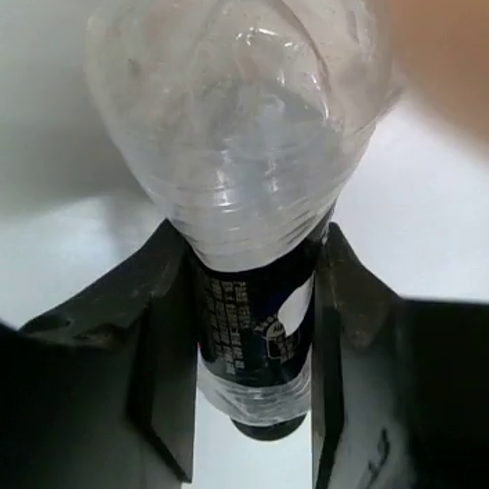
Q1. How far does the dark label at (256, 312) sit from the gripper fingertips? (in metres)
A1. Approximately 0.039 meters.

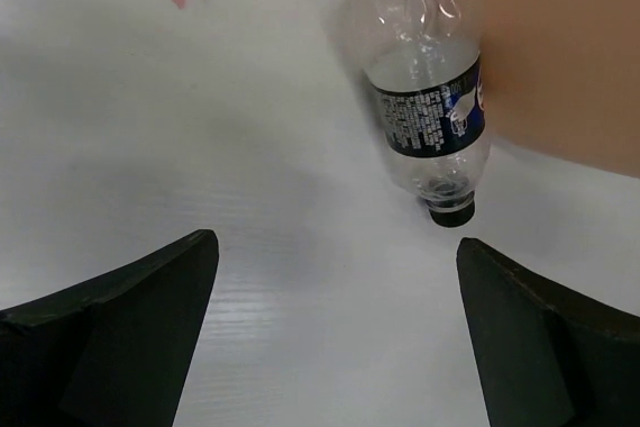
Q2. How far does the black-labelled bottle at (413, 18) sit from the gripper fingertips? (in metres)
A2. Approximately 0.108 meters.

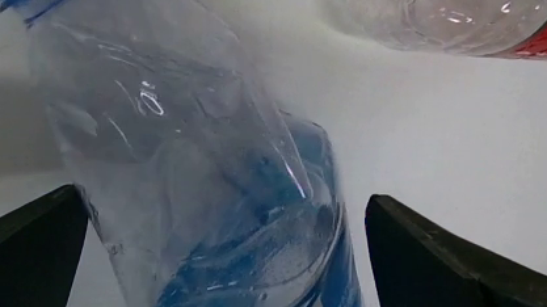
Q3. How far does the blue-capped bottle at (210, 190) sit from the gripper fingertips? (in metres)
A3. Approximately 0.019 meters.

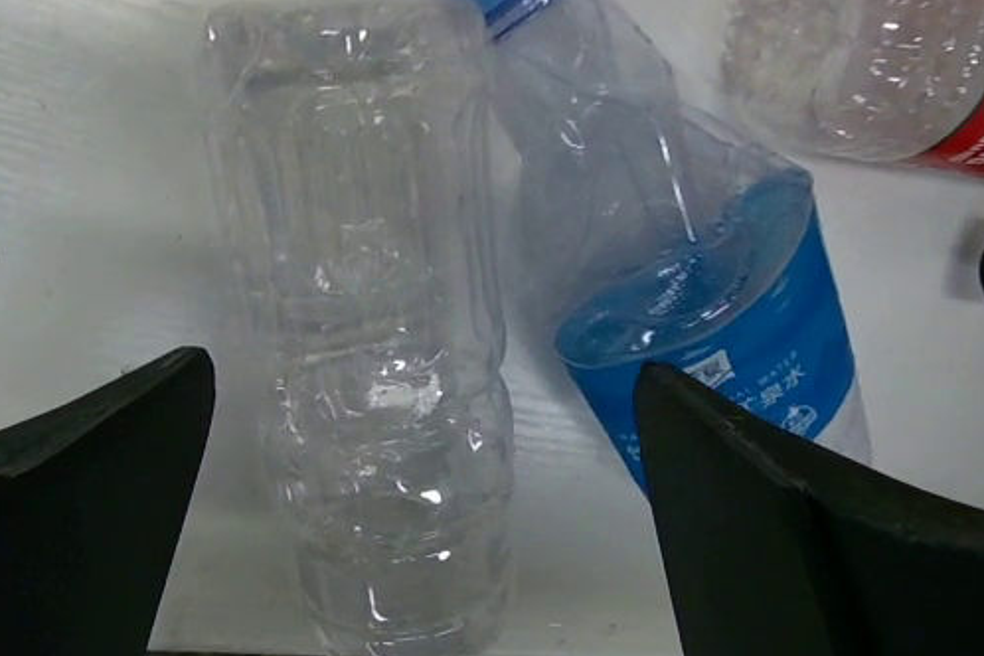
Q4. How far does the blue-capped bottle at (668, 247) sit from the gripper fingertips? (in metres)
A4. Approximately 0.086 meters.

